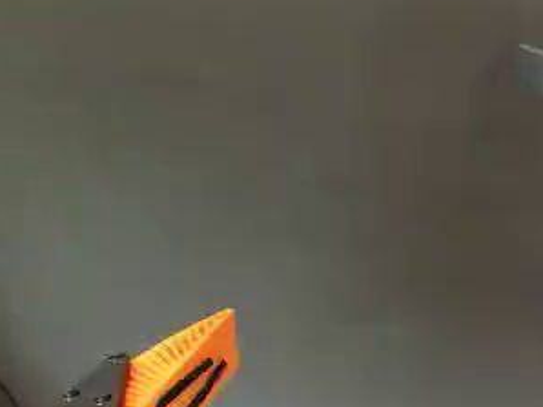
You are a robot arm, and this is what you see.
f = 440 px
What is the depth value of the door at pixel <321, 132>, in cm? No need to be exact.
34 cm
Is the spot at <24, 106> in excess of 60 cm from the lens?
no
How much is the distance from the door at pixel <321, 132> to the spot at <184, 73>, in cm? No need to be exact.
11 cm
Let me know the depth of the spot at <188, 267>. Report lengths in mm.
473 mm
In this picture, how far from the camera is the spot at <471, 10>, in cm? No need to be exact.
25 cm
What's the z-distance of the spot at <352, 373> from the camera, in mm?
463 mm
